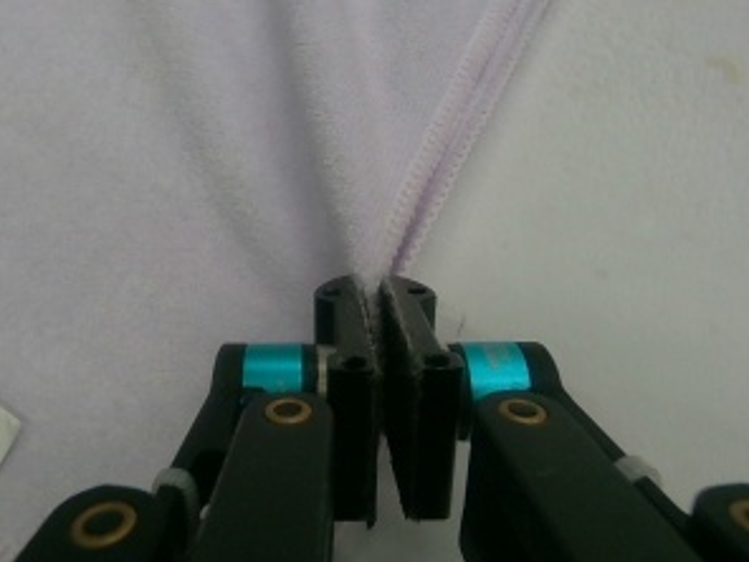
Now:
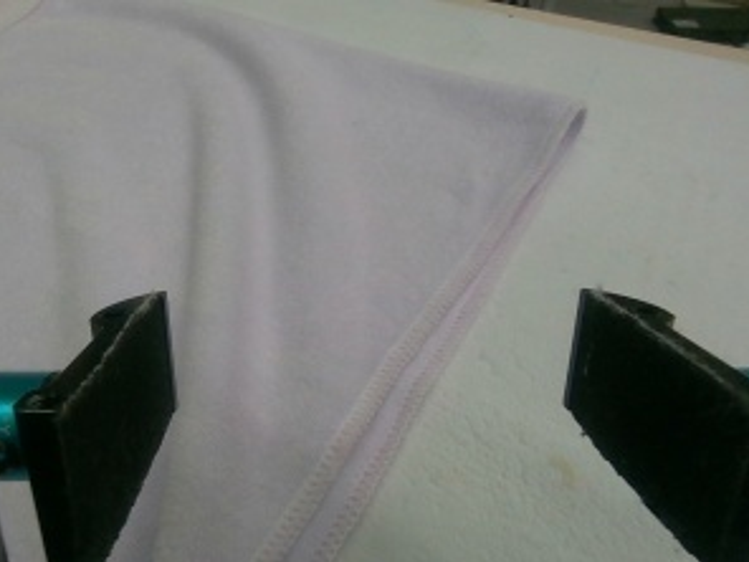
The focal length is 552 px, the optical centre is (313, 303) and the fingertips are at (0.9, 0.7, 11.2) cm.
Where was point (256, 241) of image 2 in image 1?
out of view
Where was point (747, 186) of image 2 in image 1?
out of view
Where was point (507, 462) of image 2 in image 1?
[655, 69]
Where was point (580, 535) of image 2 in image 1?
out of view
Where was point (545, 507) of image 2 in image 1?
[706, 104]
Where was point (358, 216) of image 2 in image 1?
out of view
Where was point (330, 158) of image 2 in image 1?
out of view
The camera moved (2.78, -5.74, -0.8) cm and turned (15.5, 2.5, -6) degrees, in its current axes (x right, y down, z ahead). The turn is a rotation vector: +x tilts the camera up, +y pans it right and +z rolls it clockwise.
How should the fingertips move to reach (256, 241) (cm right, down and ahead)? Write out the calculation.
In image 1: out of view, so can't triangulate
Depth ≈ 22.8 cm
Right of the camera = (x - centre x) × depth / focal length = (256 - 313) × 22.8 / 552 = -2.4 cm
Down from the camera = (y - centre y) × depth / focal length = (241 - 303) × 22.8 / 552 = -2.6 cm
From the fingertips = (right, down, depth) - fingertips = (-2.4, -2.6, 22.8) - (0.9, 0.7, 11.2) = (-3.3, -3.3, 11.6) cm
Is that point where the fingertips would close? no
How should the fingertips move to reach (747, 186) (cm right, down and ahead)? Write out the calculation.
In image 1: out of view, so can't triangulate
Depth ≈ 24.6 cm
Right of the camera ≈ 19.6 cm
Down from the camera ≈ -5.3 cm
From the fingertips = (right, down, depth) - fingertips = (19.6, -5.3, 24.6) - (0.9, 0.7, 11.2) = (18.7, -6.0, 13.4) cm
Is that point where the fingertips would close? no
